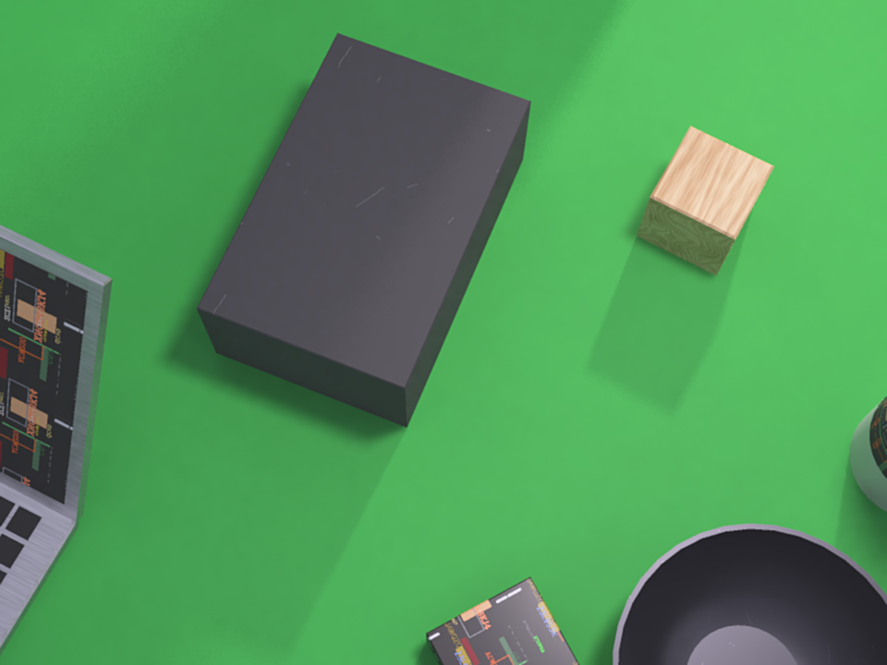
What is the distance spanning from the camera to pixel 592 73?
0.924 m

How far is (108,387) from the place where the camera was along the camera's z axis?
83.6cm

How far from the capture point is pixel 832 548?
29.36 inches

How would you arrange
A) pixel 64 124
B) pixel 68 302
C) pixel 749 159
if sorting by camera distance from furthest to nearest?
pixel 64 124 → pixel 749 159 → pixel 68 302

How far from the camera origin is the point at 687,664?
774 mm

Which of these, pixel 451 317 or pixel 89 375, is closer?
pixel 89 375

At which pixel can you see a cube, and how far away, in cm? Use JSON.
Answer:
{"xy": [703, 199], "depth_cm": 82.3}

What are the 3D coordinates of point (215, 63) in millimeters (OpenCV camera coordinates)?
(-161, -190, 924)

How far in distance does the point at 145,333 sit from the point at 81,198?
0.364ft

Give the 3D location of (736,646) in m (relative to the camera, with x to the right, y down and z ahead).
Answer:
(0.175, 0.187, 0.778)

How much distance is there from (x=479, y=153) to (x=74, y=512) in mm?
330

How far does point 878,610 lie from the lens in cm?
74.2

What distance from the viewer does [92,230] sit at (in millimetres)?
876

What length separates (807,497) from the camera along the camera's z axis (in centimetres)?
81.5

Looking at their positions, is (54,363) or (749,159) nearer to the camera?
(54,363)

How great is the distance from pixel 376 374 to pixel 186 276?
0.180 m

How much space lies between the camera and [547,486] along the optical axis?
81.6cm

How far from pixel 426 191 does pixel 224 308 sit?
0.466 feet
